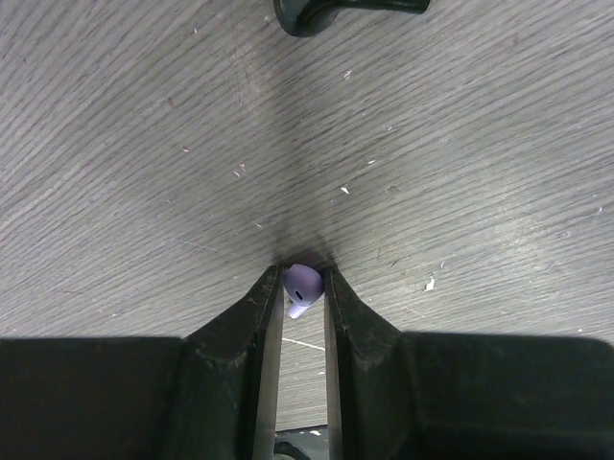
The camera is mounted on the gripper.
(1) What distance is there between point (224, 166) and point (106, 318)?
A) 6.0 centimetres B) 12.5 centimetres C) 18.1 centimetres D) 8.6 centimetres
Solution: B
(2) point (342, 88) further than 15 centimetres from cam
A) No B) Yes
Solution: A
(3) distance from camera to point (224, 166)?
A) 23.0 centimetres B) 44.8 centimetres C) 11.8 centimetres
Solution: C
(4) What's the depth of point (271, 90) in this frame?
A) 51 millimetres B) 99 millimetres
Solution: B
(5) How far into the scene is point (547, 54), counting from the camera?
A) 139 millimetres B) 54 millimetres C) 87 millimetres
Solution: C
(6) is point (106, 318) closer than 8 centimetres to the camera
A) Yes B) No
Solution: B
